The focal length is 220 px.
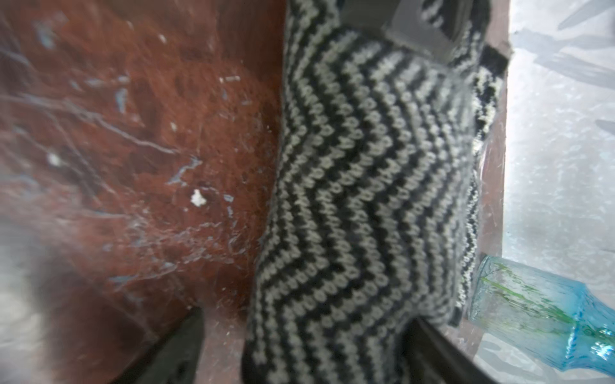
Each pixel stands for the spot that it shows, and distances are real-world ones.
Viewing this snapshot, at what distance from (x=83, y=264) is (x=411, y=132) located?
11.6 cm

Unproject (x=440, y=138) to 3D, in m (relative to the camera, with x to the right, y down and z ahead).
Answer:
(0.049, -0.018, 0.076)

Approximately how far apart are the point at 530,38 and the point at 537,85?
6.5 centimetres

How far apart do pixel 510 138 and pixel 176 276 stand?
20.56 inches

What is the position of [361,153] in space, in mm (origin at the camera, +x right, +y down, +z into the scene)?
(20, -12, 71)

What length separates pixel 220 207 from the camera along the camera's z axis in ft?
0.31

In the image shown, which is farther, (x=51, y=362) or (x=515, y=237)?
(x=515, y=237)

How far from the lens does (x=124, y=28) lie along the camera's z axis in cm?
6.8

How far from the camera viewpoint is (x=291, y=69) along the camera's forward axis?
0.268ft

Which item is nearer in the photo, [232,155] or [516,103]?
[232,155]

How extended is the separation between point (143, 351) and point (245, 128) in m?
0.09

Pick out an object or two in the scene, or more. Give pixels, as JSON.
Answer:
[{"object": "scarf", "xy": [359, 199]}]

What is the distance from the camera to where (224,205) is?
0.10 m

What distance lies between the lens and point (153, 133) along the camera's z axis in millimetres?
77

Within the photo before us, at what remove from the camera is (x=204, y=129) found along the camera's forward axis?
8.6 centimetres

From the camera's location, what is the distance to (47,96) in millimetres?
61

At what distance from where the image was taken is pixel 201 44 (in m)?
0.08

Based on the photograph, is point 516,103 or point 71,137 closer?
point 71,137
